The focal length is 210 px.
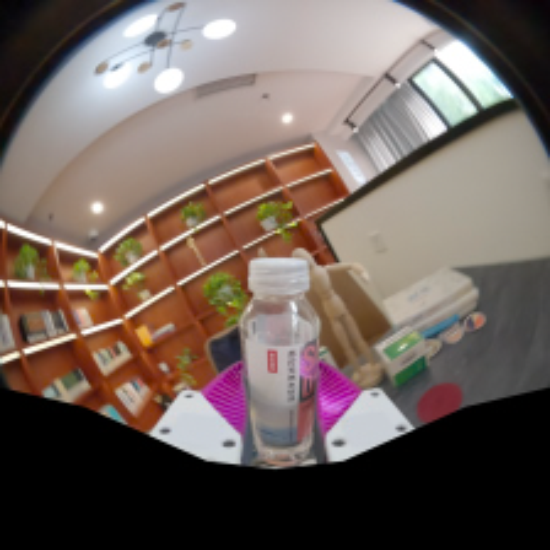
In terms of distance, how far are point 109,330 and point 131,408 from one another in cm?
98.3

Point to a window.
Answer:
(455, 94)

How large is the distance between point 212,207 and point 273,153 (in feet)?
3.396

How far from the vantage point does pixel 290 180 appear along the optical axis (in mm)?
2537

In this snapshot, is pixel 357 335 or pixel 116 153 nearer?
pixel 357 335

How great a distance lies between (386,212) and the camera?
775mm

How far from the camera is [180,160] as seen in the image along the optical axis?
179.3cm

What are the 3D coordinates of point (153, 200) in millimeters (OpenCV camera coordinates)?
(-1444, -865, 2112)

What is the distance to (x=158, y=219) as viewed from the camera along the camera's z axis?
2.256 m

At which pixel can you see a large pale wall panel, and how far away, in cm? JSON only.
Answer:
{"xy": [430, 222], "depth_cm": 58.8}

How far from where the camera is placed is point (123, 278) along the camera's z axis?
7.048ft

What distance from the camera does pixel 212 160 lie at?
2086 millimetres

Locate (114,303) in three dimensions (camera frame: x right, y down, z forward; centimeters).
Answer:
(-191.7, 34.8, 197.3)

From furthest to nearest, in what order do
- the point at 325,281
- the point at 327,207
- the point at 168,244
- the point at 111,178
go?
the point at 327,207
the point at 168,244
the point at 111,178
the point at 325,281

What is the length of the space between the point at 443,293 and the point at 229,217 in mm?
2319

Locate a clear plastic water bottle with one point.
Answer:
(281, 364)

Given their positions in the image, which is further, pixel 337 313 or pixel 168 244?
pixel 168 244

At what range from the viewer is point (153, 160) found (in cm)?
154.9

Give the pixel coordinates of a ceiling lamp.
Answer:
(153, 42)

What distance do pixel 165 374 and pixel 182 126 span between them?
8.916 ft

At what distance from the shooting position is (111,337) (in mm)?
1864

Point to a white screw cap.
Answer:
(283, 273)
